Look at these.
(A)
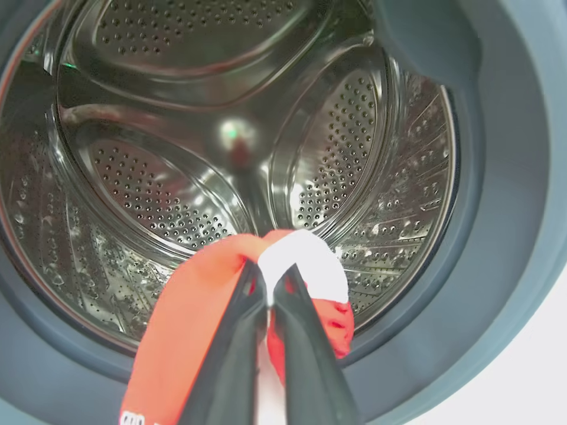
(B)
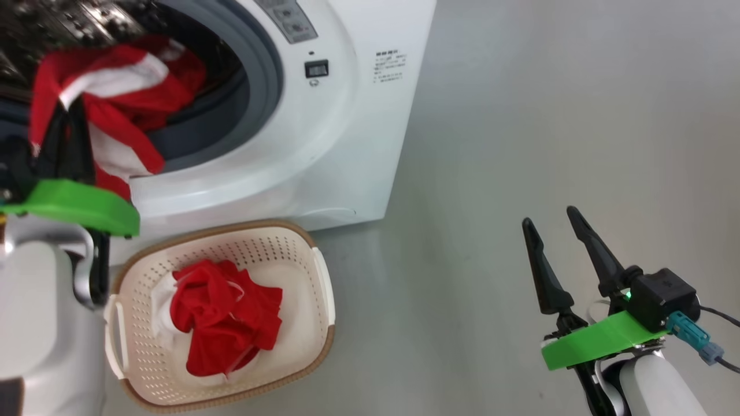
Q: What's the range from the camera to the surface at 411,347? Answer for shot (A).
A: Around 246 millimeters.
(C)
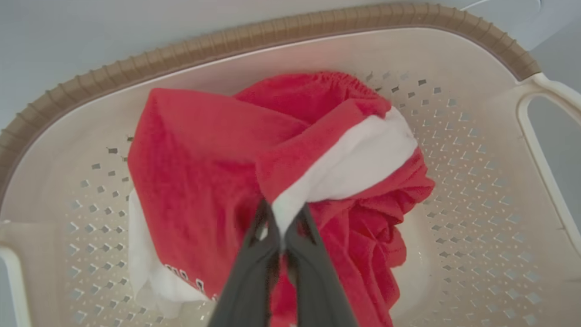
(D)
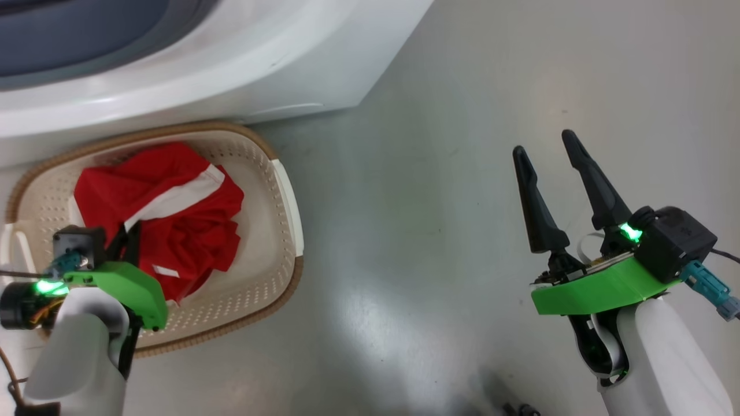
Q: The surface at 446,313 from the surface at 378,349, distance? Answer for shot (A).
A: Roughly 71 millimeters in a straight line.
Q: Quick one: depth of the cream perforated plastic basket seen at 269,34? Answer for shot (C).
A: Maybe 165 millimeters.
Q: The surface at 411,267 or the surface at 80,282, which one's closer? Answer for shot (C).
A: Closer: the surface at 80,282
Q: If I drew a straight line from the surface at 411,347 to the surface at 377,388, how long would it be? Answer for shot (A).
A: Just about 46 millimeters.
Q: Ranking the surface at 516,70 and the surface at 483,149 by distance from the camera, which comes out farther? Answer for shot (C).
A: The surface at 483,149 is the farther one.
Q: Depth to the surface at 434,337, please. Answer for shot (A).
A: Close to 235 millimeters.
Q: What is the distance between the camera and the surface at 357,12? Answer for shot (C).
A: The depth is 170 millimeters.
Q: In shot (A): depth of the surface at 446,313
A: The camera is 235 millimeters from the surface at 446,313.
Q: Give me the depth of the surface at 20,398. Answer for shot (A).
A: The camera is 182 millimeters from the surface at 20,398.
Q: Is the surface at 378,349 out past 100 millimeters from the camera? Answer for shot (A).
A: Yes.
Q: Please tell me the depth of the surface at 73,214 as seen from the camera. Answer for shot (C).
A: Around 179 millimeters.
